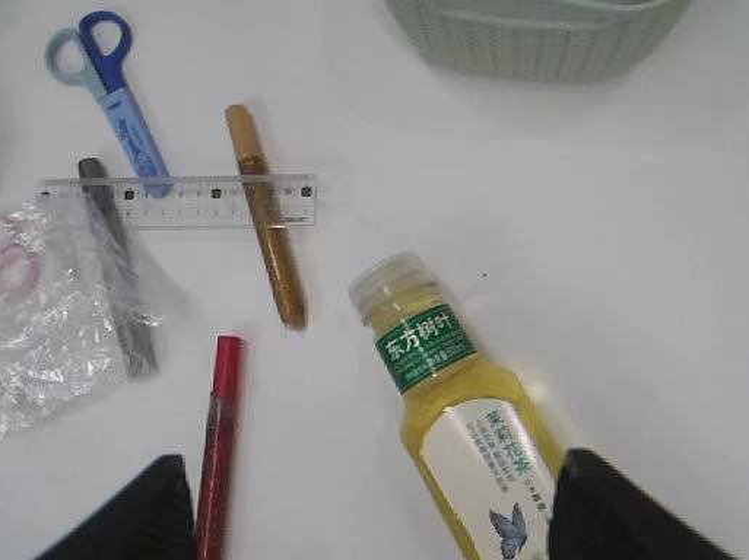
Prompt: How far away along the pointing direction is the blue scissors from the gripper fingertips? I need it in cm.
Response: 35.0

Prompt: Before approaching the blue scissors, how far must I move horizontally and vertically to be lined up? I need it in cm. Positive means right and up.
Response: [-15.0, 2.9]

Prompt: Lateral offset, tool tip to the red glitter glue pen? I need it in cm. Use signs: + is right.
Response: -7.2

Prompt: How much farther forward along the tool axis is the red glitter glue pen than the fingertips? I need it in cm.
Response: 21.9

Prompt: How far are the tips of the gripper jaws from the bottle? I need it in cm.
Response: 18.6

